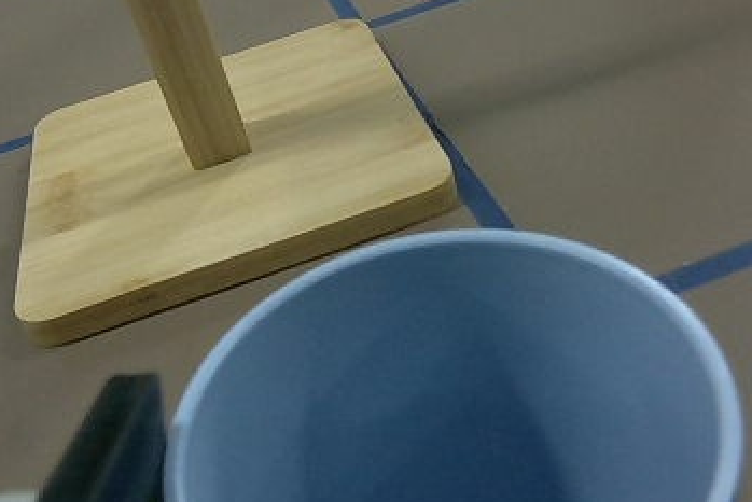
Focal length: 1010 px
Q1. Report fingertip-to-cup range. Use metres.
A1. 0.028 metres

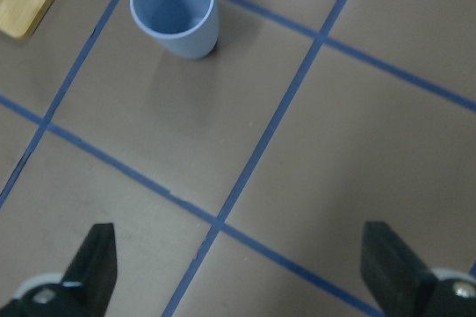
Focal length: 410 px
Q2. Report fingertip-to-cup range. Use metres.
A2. 0.348 metres

